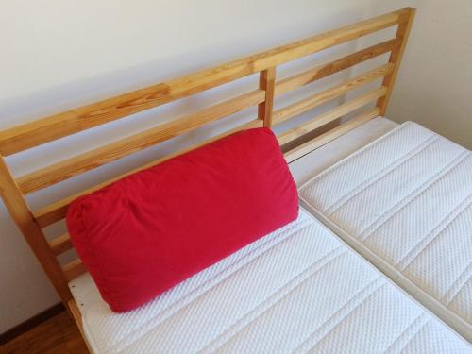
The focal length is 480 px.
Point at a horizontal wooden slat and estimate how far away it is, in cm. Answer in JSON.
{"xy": [134, 143], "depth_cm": 136.0}
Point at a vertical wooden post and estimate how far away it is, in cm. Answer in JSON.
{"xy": [396, 58], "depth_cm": 191.4}
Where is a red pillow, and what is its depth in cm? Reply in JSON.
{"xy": [182, 215], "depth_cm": 127.8}
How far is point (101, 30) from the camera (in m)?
1.29
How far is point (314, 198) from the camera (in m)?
1.61
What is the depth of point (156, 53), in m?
1.40
